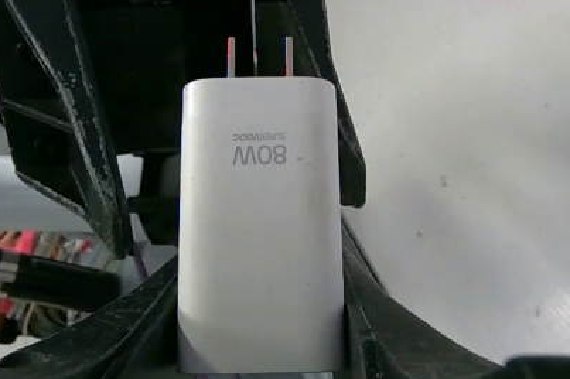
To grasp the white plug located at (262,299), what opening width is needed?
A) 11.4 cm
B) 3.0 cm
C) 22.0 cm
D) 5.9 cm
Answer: B)
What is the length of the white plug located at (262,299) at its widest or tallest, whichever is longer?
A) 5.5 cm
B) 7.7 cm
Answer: A)
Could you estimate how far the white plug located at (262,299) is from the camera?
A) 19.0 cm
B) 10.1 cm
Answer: B)
